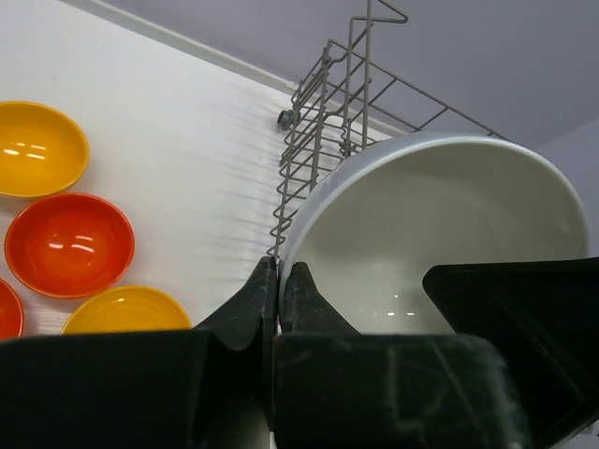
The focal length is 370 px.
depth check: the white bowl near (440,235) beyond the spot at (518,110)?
No.
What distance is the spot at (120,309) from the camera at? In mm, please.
Roughly 377 mm.
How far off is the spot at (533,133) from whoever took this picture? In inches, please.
Roughly 29.9 in.
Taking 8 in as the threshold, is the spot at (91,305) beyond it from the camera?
Yes.
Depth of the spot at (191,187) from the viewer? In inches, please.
Roughly 19.6 in.
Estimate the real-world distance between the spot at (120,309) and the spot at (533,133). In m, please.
Roughly 0.825 m.
